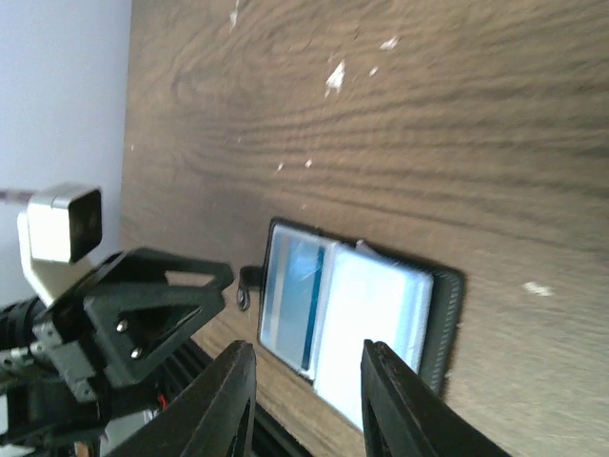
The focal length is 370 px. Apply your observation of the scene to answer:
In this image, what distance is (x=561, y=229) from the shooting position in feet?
0.473

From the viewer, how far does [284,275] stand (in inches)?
10.54

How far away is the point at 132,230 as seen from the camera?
0.577 m

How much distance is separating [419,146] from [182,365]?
1.180ft

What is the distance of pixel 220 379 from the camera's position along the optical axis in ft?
0.230

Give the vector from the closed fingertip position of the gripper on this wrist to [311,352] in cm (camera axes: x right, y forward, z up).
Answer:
(0.4, 14.9, -4.8)

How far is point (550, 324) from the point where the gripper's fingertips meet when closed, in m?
0.111

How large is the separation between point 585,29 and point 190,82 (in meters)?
0.367

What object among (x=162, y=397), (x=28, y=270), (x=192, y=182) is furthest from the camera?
(x=162, y=397)

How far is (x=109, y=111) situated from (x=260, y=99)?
0.474m

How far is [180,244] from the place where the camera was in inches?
17.01

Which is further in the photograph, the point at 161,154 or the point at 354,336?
the point at 161,154

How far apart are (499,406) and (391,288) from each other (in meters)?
0.069

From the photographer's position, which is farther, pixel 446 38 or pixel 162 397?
pixel 162 397

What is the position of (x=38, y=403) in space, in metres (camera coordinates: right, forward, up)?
(-0.259, 0.360, -0.171)

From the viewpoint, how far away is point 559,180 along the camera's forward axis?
14.5 cm

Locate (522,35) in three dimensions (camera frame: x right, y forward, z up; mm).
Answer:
(93, 155, 81)

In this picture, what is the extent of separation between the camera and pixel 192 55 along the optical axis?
40.8 centimetres

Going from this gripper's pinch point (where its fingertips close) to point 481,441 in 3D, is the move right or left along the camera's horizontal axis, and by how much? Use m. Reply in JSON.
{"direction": "right", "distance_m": 0.024}

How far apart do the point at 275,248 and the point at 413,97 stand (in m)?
0.141

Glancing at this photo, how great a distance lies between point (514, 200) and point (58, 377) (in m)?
0.308

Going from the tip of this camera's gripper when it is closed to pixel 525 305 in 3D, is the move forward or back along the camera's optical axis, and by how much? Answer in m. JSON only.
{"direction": "forward", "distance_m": 0.059}

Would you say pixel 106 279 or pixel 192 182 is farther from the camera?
pixel 192 182

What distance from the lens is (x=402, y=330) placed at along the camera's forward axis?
0.612ft

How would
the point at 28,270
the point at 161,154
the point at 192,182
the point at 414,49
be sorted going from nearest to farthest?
1. the point at 414,49
2. the point at 28,270
3. the point at 192,182
4. the point at 161,154

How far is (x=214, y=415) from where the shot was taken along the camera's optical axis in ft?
0.203

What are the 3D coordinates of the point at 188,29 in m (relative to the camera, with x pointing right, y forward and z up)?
(-0.128, 0.415, 0.225)
